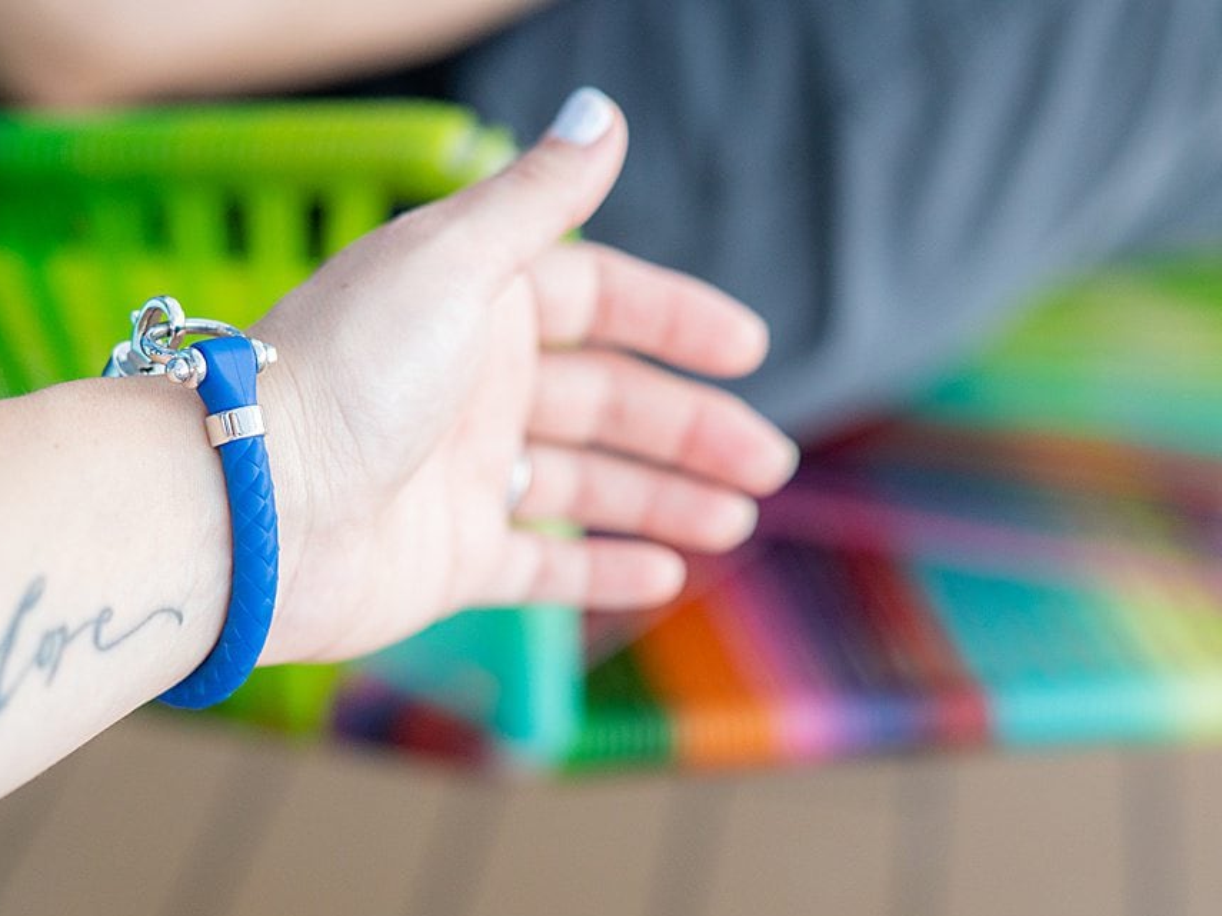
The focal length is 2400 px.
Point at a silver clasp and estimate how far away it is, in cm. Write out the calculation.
Location: (172, 345)
Edges: (115, 346), (277, 352)
Size in the image = sqrt((277 - 115)^2 + (352 - 346)^2) = 162 px
Physical size: about 2.9 cm
Distance = focal length * physical size / size in the image = 2400 * 2.9 / 162 = 43.0 cm
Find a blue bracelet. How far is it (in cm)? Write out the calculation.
Location: (242, 476)
Edges: (175, 299), (246, 679)
Size in the image = sqrt((246 - 175)^2 + (679 - 299)^2) = 387 px
Physical size: about 6.8 cm
Distance = focal length * physical size / size in the image = 2400 * 6.8 / 387 = 42.2 cm
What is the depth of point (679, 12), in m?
0.55
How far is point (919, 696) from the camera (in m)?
0.52
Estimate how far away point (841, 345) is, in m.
0.53
